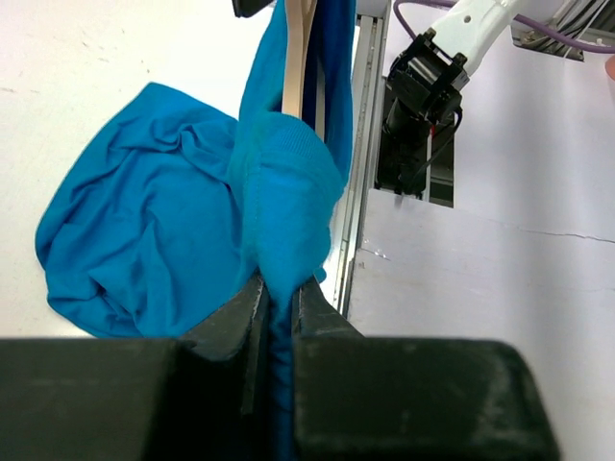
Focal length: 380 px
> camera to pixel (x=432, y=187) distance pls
0.532 meters
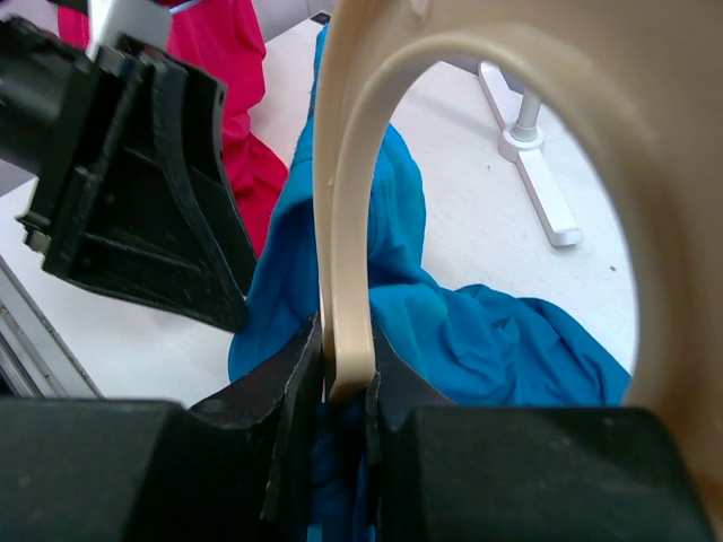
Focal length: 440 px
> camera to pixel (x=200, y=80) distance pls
0.222 meters
